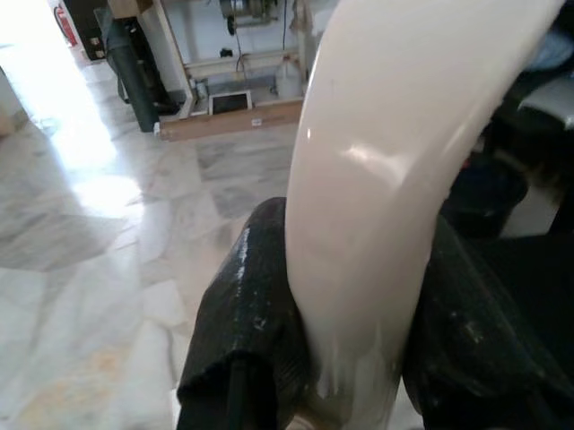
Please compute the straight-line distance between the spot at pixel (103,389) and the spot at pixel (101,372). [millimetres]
about 49 mm
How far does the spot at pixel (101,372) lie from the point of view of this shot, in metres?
about 0.936 m
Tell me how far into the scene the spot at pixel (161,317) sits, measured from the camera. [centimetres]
about 104.4 cm
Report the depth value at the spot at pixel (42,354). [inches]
about 39.2 in
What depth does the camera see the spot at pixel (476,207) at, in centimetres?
about 88.8 cm
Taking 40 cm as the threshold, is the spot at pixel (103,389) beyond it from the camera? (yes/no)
yes
